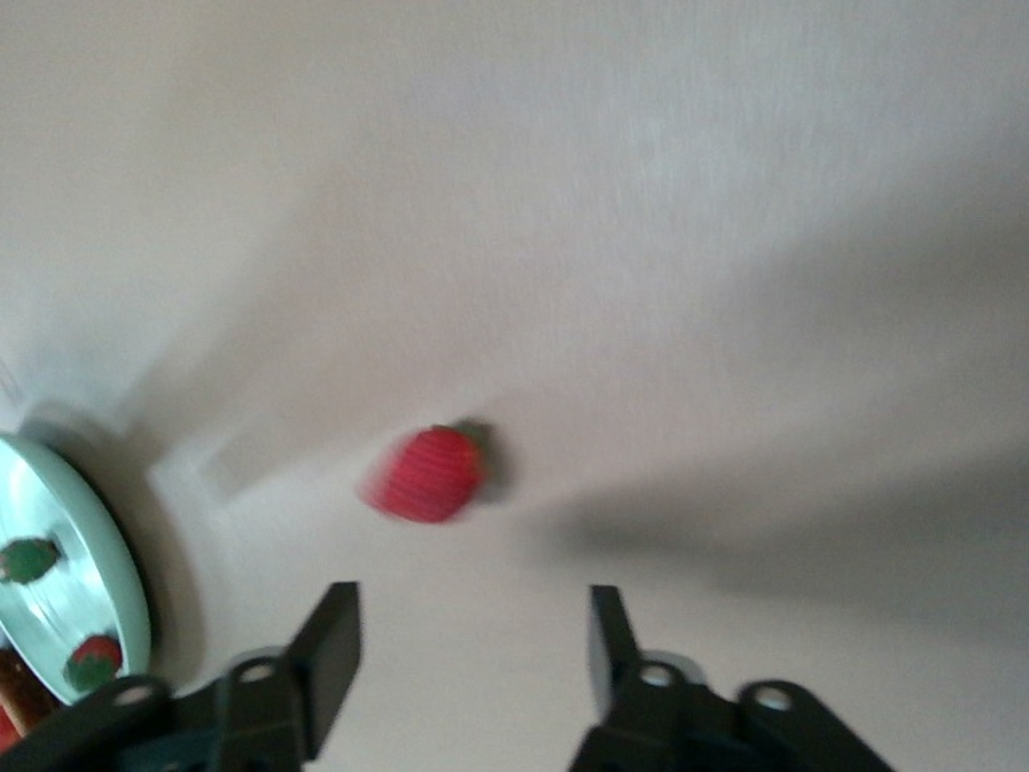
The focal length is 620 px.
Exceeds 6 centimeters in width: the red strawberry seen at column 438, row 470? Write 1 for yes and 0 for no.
0
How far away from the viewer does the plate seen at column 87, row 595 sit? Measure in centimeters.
39.6 centimeters
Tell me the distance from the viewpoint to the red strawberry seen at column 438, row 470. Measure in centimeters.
20.2 centimeters
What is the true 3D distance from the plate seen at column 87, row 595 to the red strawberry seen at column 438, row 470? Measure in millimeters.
335 millimeters
